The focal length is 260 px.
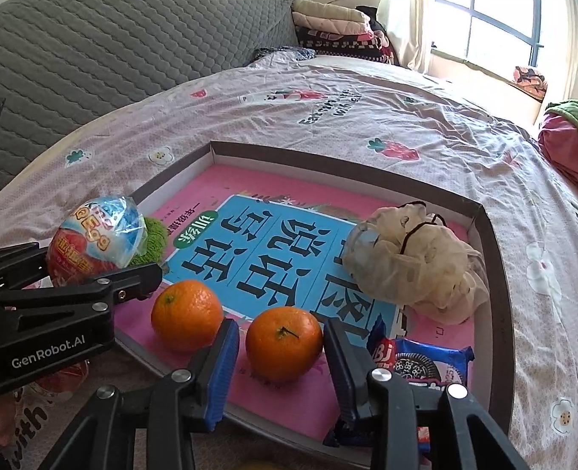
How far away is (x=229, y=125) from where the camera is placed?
37.8 centimetres

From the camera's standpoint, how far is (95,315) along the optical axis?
0.08m

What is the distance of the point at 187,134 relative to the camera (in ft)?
1.17

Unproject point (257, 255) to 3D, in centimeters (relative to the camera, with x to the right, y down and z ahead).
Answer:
(-2.3, 1.5, 18.9)

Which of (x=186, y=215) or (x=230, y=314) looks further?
(x=186, y=215)

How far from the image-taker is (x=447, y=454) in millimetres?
40

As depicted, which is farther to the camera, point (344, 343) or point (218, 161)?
point (218, 161)

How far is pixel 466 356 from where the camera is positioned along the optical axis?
0.325 ft

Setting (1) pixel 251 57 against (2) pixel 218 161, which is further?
(1) pixel 251 57

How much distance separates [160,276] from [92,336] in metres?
0.07

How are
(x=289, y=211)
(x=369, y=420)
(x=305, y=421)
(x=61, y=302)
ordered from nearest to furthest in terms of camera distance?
(x=369, y=420) < (x=61, y=302) < (x=305, y=421) < (x=289, y=211)

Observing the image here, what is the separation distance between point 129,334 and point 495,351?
0.23 m

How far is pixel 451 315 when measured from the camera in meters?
0.13

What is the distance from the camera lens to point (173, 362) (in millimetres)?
126

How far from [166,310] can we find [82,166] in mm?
383

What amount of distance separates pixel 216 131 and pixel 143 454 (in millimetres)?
389

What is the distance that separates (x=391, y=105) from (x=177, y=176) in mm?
470

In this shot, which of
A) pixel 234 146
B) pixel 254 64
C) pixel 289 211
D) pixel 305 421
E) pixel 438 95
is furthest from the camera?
pixel 254 64

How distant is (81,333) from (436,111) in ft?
2.14

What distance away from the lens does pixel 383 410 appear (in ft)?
0.19

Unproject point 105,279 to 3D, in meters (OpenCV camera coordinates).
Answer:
(-0.092, 0.020, 0.107)

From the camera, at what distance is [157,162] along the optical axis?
30.1 centimetres

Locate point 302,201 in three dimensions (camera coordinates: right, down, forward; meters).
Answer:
(0.013, -0.031, 0.240)
